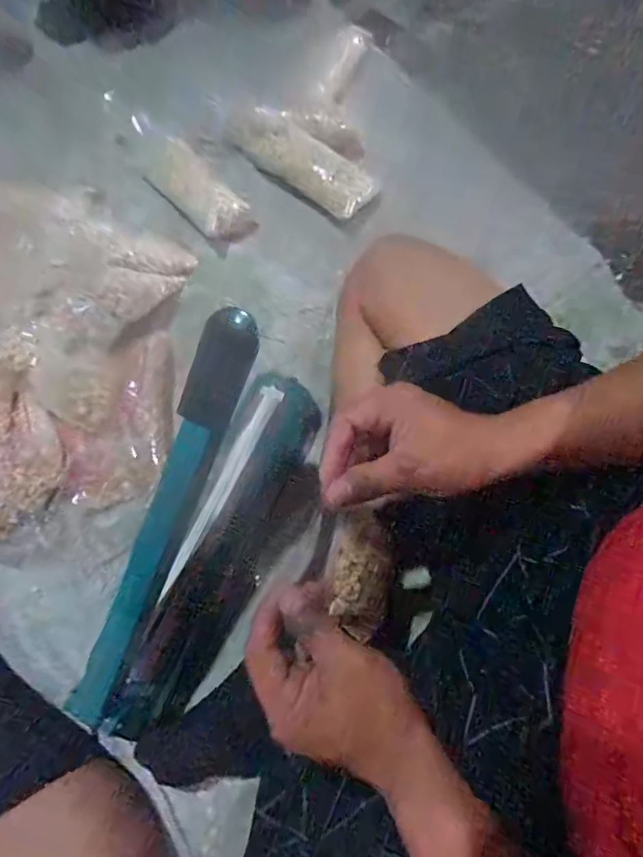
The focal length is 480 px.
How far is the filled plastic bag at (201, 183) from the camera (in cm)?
71.3
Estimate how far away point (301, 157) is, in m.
0.71
